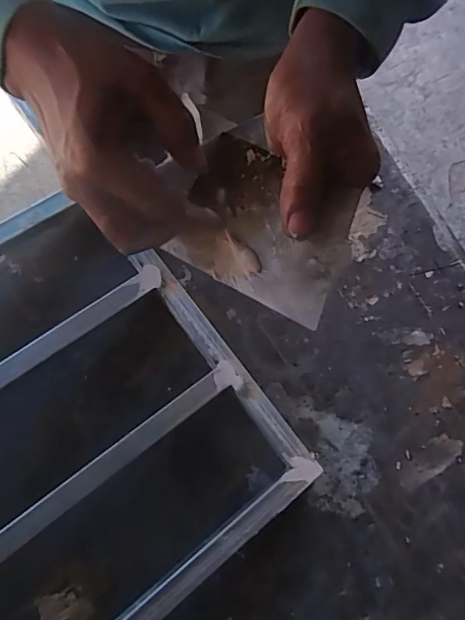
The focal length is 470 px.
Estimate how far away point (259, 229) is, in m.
0.300
